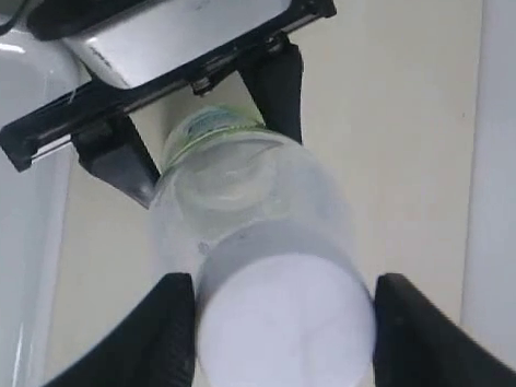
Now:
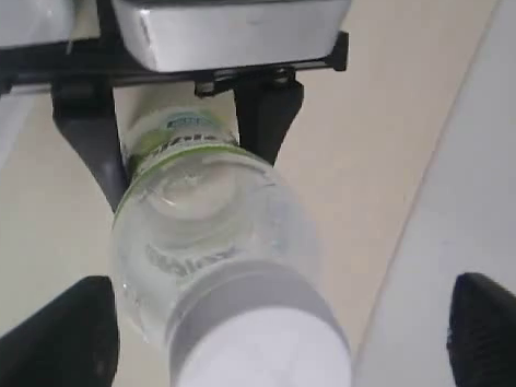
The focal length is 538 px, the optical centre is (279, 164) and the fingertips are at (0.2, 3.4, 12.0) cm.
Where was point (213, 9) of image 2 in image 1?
[151, 11]
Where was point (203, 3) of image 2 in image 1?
[141, 9]
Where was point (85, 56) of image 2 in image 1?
[87, 98]
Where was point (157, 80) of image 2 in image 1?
[162, 93]
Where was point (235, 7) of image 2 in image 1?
[170, 0]
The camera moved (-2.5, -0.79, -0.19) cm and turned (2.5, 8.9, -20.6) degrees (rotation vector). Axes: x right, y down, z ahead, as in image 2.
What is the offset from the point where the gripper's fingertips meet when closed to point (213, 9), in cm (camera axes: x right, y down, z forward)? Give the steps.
In image 1: (151, 11)
Lens distortion: small
Without the rotation = (151, 11) rotated by (-2.5, -8.9, 20.6) degrees = (124, -21)
Disparity in x = 124 - 213 = -89 px
Pixels from centre = 124 - 279 = -155 px
Depth = (focal length × move right - pixels from centre × move ahead) / disparity = (538 × (-2.5) - (-155) × (-0.19)) / (-89) = (-1345 - 29.45) / (-89) = -1374.45 / (-89) = 15.4 cm
Right of the camera = (x - centre x) × depth / focal length = (213 - 279) × 15.4 / 538 = -1.9 cm
Down from the camera = (y - centre y) × depth / focal length = (9 - 164) × 15.4 / 538 = -4.4 cm
Offset = (right, down, depth) - fingertips = (-1.9, -4.4, 15.4) - (0.2, 3.4, 12.0) = (-2.1, -7.8, 3.4) cm
Between the fingers? no
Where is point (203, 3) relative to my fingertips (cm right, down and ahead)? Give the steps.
In image 1: (141, 9)
Lens distortion: small
Without the rotation = (141, 9) rotated by (-2.5, -8.9, 20.6) degrees = (115, -27)
Disparity in x = 115 - 203 = -88 px
Pixels from centre = 115 - 279 = -164 px
Depth = (focal length × move right - pixels from centre × move ahead) / disparity = (538 × (-2.5) - (-164) × (-0.19)) / (-88) = (-1345 - 31.16) / (-88) = -1376.16 / (-88) = 15.6 cm
Right of the camera = (x - centre x) × depth / focal length = (203 - 279) × 15.6 / 538 = -2.2 cm
Down from the camera = (y - centre y) × depth / focal length = (3 - 164) × 15.6 / 538 = -4.7 cm
Offset = (right, down, depth) - fingertips = (-2.2, -4.7, 15.6) - (0.2, 3.4, 12.0) = (-2.4, -8.1, 3.6) cm
Between the fingers? no
